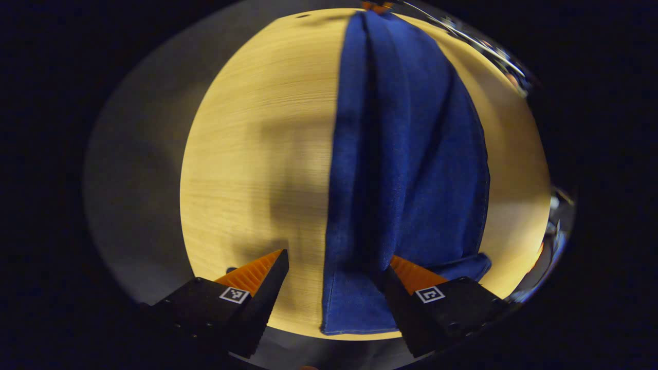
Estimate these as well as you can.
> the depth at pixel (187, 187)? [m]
Approximately 0.162 m
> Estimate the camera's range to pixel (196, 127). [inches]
Approximately 6.4 in
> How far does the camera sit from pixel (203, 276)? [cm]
Approximately 16.2 cm
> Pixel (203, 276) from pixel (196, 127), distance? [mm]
Approximately 254 mm
